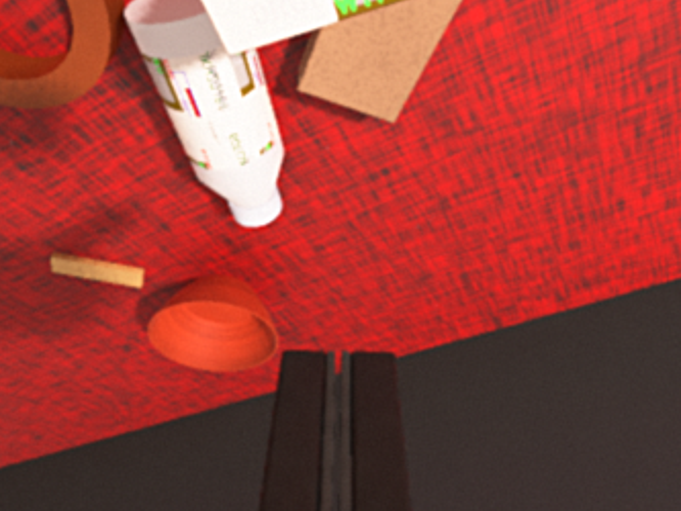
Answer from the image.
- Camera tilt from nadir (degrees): 48
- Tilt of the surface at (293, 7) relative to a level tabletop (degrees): 0
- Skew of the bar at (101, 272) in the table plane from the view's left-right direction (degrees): 18
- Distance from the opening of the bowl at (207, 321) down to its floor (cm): 3.5
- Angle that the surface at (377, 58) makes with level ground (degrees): 0
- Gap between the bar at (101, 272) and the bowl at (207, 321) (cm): 2.8
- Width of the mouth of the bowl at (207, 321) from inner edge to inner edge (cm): 9.5
